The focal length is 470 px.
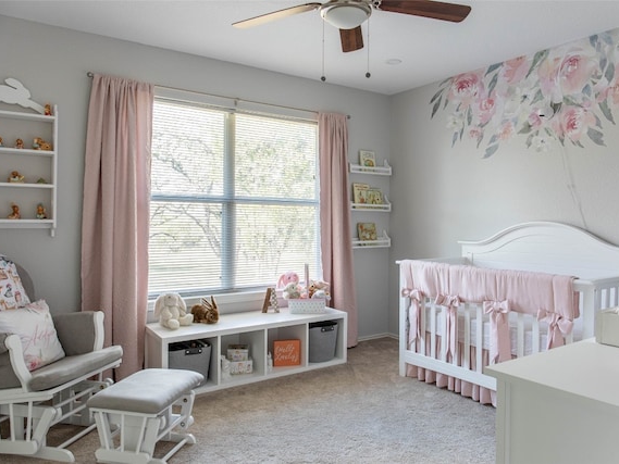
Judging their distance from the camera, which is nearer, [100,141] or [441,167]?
[100,141]

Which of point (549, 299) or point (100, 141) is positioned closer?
point (549, 299)

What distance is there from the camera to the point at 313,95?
415 centimetres

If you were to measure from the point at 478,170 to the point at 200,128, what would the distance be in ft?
7.41

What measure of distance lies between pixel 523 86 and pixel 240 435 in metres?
3.09

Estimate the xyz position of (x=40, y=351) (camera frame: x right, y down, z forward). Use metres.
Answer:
(-1.37, 0.61, 2.44)

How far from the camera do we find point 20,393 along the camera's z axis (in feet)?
7.23

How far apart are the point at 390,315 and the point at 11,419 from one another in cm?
327

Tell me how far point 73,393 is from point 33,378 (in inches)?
19.6

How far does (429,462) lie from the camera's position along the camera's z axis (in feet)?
7.21

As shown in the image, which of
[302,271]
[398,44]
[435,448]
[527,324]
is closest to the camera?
[435,448]

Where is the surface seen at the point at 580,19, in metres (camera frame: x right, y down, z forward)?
(1.65, -1.30, 2.82)

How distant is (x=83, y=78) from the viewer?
3126mm

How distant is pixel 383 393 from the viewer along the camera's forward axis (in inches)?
122

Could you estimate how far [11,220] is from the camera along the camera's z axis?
9.31ft

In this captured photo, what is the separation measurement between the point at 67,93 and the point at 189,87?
2.71ft

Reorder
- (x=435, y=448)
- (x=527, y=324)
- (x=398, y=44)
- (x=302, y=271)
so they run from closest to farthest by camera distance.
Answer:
(x=435, y=448) → (x=527, y=324) → (x=398, y=44) → (x=302, y=271)

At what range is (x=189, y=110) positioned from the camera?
140 inches

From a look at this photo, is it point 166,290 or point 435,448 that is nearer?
point 435,448

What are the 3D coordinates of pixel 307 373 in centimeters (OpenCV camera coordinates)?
(-2, 107, 354)

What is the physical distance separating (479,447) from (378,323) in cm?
228

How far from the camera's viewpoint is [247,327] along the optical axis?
3.27 meters

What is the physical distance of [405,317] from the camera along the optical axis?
131 inches
